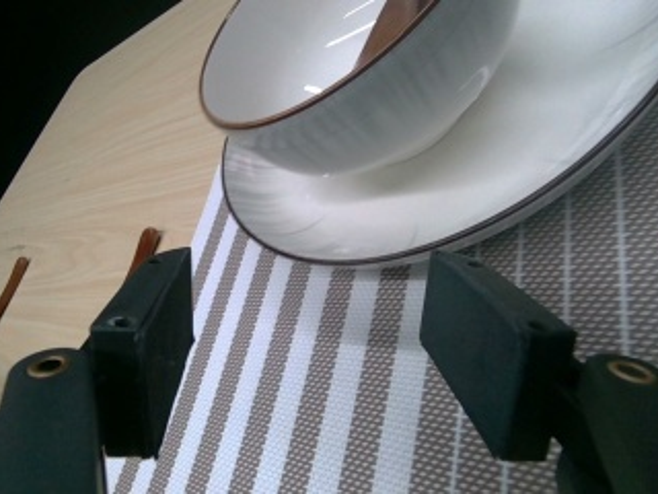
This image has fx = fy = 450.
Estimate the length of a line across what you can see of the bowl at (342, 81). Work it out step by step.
Real span ≈ 10.3 cm
Edge pixels: (200, 88), (484, 88)
Apparent span = 484 − 200 = 284 px
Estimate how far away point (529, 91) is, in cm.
15.9
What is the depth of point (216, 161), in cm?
29.4
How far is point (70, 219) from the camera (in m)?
0.414
